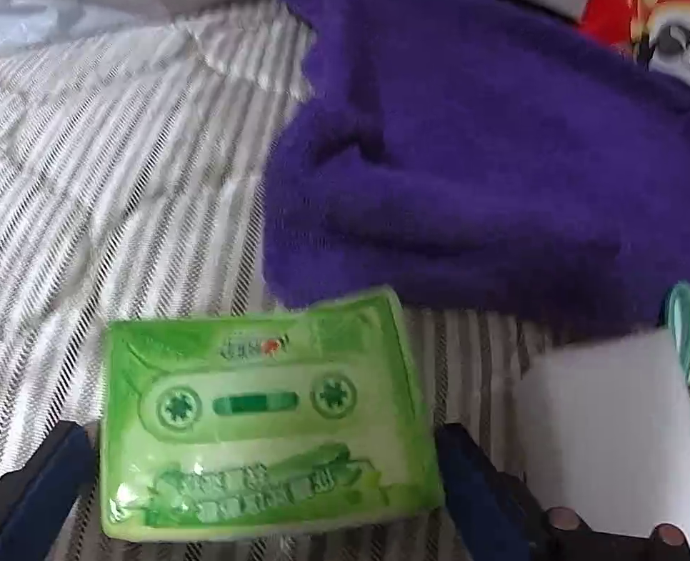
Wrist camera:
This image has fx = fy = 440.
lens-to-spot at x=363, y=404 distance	9.2cm
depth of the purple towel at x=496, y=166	18.4cm
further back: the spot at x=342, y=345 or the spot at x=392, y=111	the spot at x=392, y=111
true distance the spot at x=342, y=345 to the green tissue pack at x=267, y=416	2.3cm
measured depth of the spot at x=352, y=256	12.8cm
